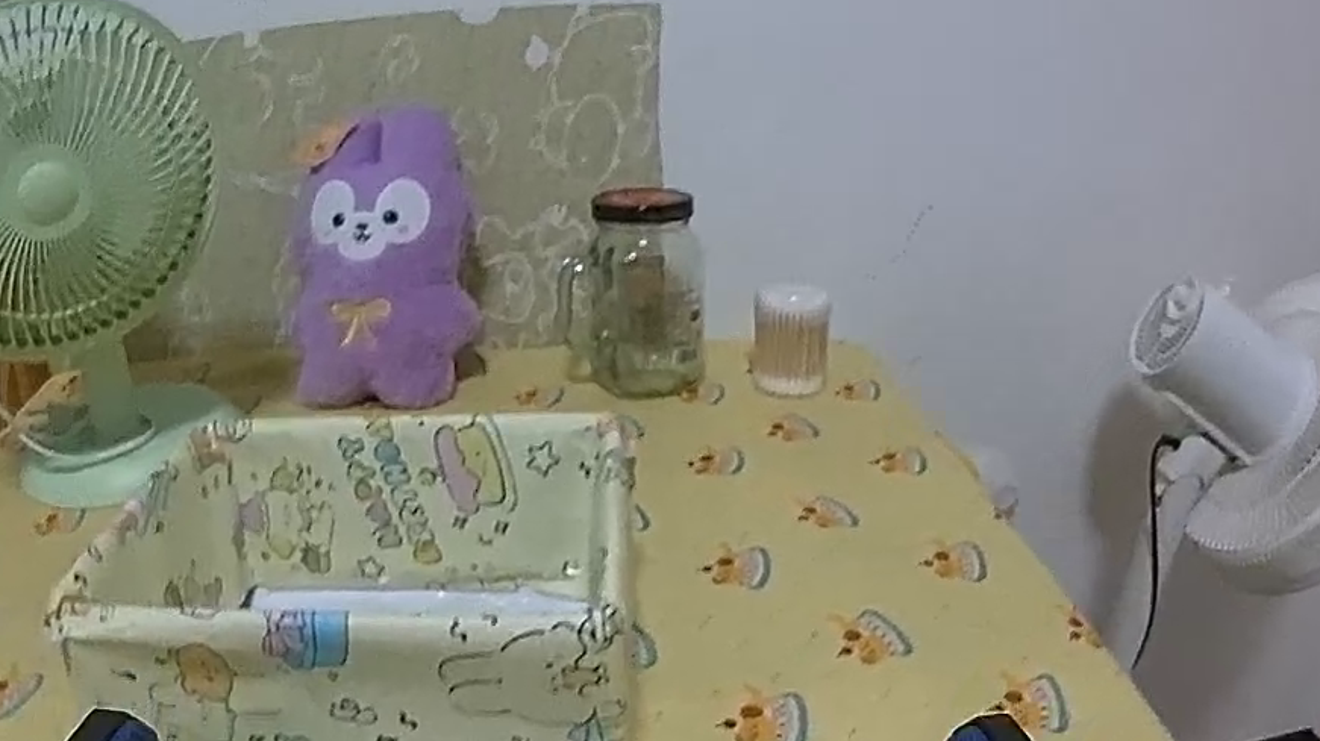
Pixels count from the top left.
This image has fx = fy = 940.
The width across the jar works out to 10.3 cm.
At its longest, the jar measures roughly 14.8 cm.
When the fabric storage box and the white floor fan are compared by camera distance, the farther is the white floor fan.
